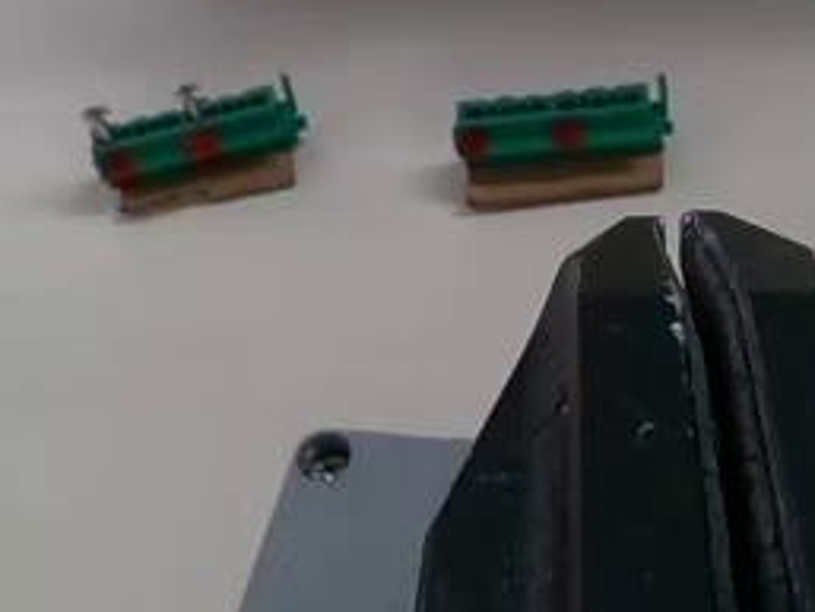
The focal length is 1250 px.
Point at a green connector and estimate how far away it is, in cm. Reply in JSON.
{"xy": [585, 122], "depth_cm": 27.5}
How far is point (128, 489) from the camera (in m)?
0.237
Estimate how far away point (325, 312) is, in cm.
26.5
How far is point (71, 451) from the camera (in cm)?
24.6
